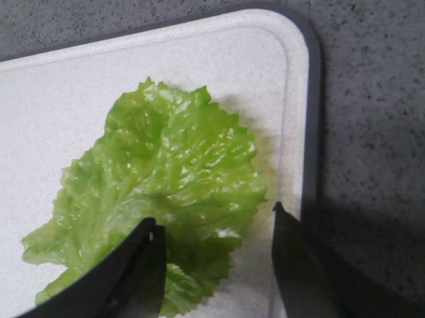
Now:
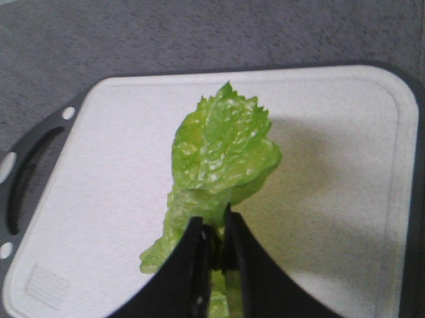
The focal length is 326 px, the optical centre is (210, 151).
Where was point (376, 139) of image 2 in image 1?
[264, 95]
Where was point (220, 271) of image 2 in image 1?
moved
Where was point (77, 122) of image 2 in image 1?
out of view
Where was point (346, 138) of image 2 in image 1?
[233, 99]
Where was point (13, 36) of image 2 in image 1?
out of view
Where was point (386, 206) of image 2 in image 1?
[278, 175]
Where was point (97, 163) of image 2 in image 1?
out of view
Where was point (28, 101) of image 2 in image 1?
out of view
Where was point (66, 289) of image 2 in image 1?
out of view
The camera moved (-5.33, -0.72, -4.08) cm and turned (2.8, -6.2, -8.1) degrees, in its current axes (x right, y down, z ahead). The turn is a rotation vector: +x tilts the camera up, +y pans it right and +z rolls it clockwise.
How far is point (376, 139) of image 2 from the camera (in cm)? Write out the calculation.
In image 1: (264, 95)
Lens distortion: small
Without the rotation = (264, 95) rotated by (-2.8, 6.2, 8.1) degrees = (307, 121)
Shift in x = 307 - 376 = -69 px
Pixels from centre = 307 - 210 = 97 px
Depth = (focal length * move right - pixels from centre * move ahead) / shift = (326 * (-5.33) - 97 * (-4.08)) / (-69) = (-1737.58 - (-395.76)) / (-69) = -1341.82 / (-69) = 19.4 cm
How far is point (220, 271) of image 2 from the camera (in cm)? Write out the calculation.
In image 1: it moved, so can't triangulate
Depth by eye: about 11.6 cm
